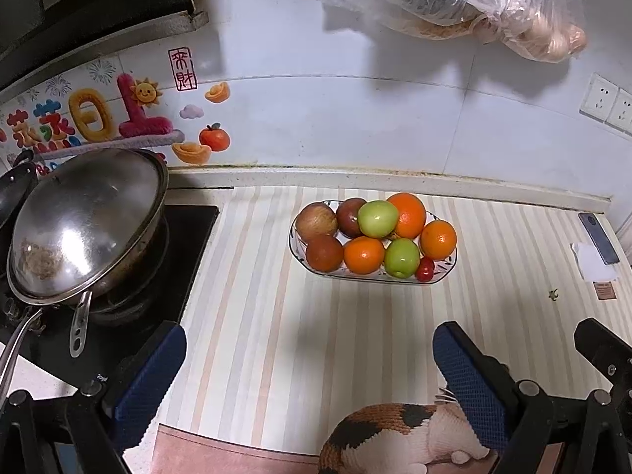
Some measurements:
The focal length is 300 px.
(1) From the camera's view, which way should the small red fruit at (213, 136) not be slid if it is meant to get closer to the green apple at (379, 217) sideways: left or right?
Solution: Left.
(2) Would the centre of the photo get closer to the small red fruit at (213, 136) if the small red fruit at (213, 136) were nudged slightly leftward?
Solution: No.
